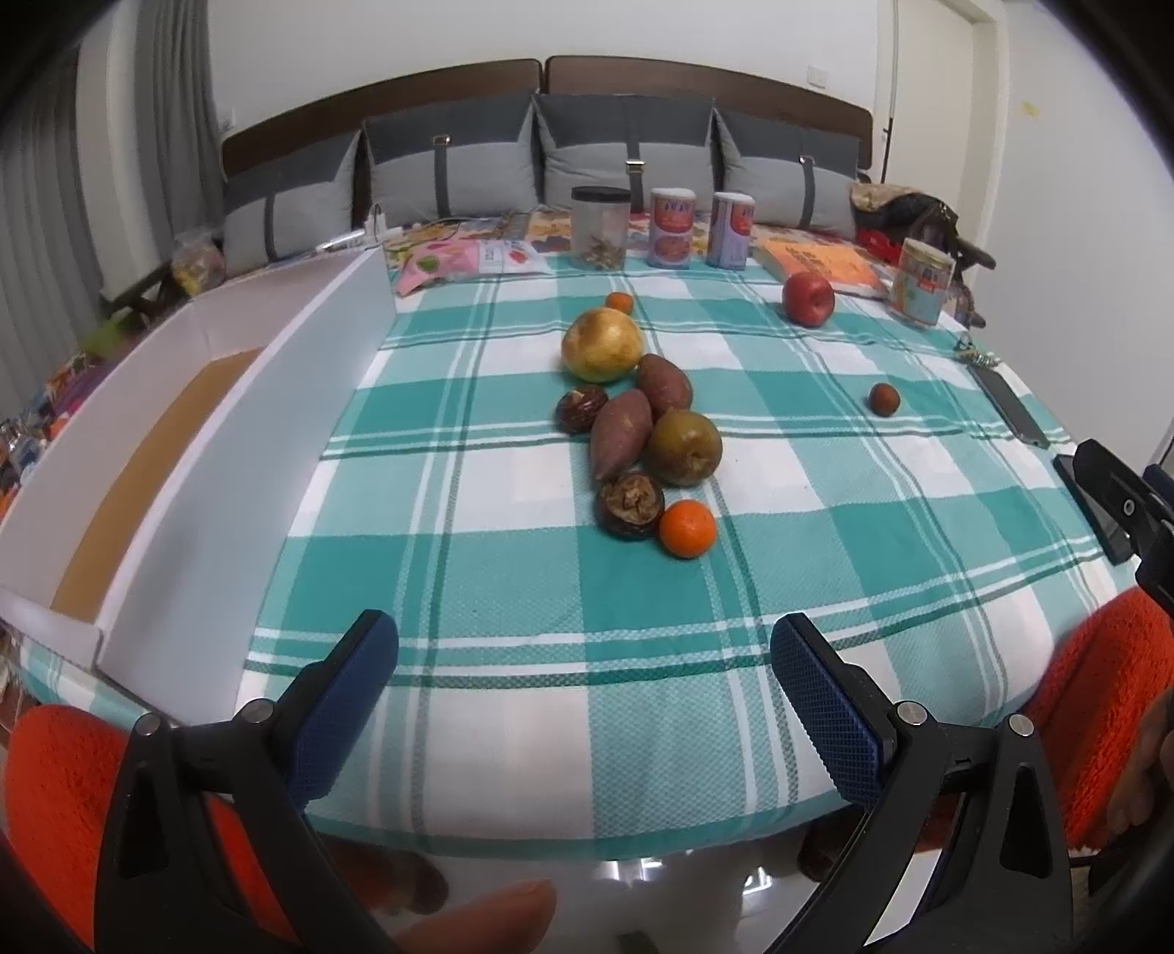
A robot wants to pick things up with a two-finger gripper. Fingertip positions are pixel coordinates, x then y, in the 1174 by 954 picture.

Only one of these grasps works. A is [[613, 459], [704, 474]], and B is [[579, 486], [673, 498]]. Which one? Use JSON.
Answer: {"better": "B", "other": "too_narrow"}

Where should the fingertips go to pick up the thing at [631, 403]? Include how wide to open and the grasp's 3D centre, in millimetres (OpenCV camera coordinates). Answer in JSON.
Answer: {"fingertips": [[585, 470], [722, 470]], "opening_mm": 90, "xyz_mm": [47, -10, 288]}

